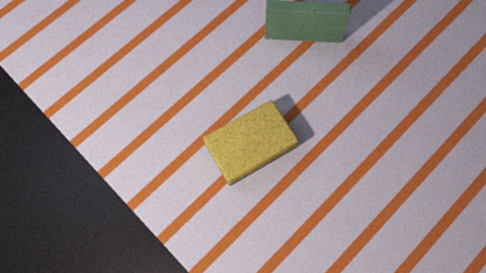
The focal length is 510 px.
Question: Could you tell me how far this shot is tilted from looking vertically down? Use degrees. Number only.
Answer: 18

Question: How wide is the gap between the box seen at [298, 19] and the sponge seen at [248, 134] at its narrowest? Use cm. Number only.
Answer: 10.2

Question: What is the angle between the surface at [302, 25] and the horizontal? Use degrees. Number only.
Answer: 90

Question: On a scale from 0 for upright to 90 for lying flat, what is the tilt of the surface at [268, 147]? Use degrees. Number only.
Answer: 90

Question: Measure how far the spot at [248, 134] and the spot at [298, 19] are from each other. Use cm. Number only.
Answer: 16.3

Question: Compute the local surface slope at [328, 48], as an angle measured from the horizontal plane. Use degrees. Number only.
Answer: 0

